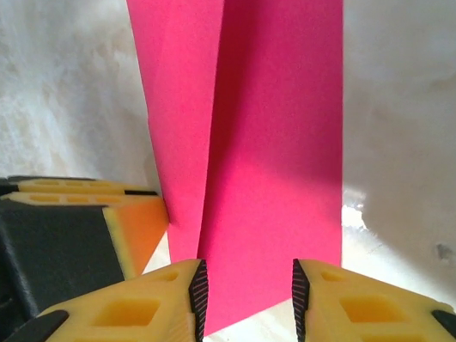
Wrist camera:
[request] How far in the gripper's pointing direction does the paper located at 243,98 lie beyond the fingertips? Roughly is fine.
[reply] Estimated 0.04 m.
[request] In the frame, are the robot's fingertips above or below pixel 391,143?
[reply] In the frame, the robot's fingertips are below pixel 391,143.
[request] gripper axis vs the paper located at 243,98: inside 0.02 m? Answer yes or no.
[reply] No.
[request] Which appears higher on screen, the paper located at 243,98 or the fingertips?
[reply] In the image, the paper located at 243,98 appears higher than the fingertips.
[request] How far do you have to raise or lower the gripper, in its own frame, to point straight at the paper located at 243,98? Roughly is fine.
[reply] Shift 0.04 m up.
